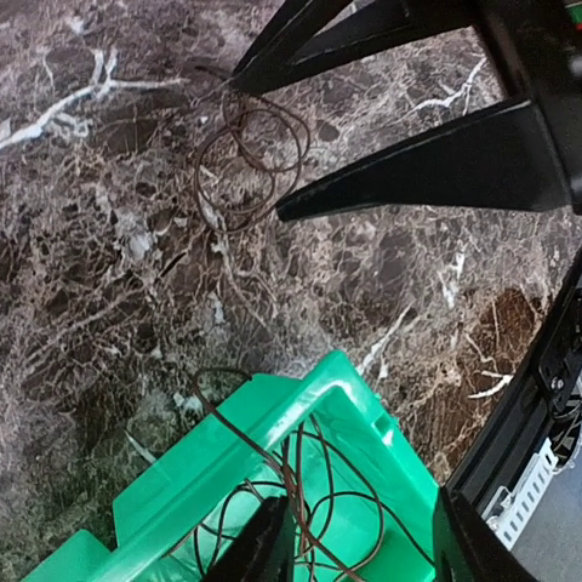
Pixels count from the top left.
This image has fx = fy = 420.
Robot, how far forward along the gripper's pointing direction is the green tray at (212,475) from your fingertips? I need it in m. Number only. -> 0.019
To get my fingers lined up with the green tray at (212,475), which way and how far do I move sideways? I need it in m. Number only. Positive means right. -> -0.046
